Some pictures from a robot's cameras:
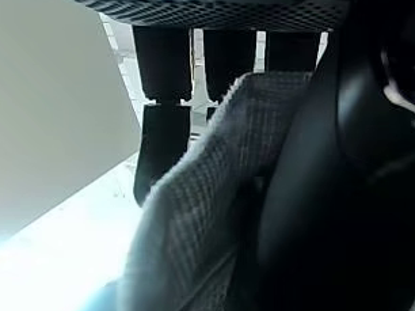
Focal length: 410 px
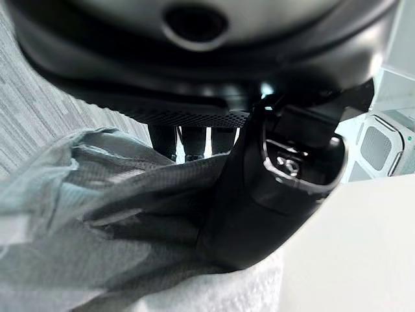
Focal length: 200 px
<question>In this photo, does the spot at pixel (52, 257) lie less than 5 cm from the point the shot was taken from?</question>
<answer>no</answer>
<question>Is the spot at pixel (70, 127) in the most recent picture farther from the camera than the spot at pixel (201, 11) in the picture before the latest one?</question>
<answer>yes</answer>
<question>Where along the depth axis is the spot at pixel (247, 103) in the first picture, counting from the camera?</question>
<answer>8.5 cm</answer>
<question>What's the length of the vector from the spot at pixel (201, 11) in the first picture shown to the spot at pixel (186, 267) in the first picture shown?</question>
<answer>4.9 cm</answer>
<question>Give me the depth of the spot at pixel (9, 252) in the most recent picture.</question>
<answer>8.7 cm</answer>
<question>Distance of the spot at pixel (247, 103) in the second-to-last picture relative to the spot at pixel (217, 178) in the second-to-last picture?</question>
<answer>1.6 cm</answer>
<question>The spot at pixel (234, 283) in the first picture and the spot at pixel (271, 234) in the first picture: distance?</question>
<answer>1.8 cm</answer>
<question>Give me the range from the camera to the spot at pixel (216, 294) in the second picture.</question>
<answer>7.7 cm</answer>
